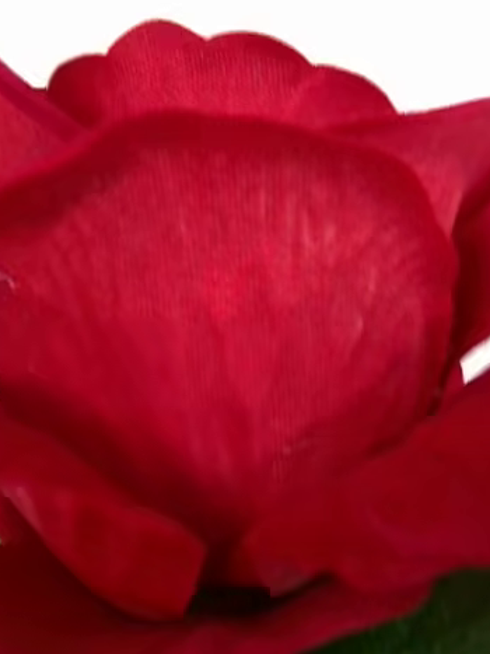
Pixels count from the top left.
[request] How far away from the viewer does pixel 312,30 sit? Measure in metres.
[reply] 0.100 m
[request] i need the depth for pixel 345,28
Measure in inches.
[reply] 3.9 in
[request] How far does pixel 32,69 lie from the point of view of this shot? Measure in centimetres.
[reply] 10.4 cm
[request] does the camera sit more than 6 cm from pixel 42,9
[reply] yes
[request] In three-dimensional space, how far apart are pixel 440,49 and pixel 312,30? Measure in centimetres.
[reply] 2.3 cm
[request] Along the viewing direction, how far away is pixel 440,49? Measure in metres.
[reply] 0.098 m
